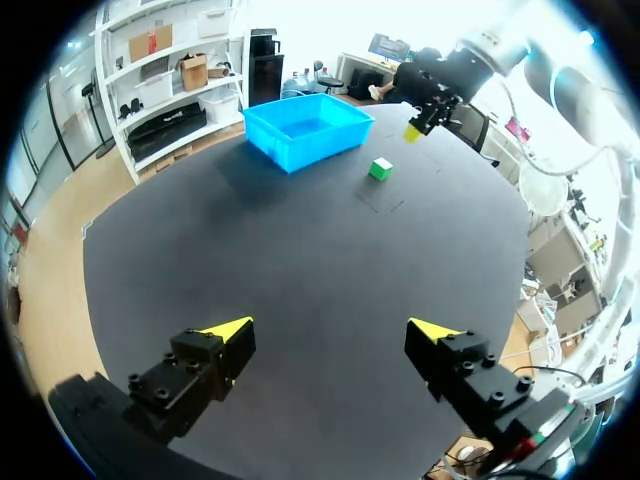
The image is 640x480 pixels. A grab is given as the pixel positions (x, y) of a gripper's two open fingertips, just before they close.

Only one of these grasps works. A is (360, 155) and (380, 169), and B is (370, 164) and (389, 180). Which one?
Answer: B

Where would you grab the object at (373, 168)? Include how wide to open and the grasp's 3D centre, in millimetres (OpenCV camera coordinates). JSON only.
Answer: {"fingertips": [[368, 163], [394, 180]], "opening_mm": 62, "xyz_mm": [101, -143, 386]}

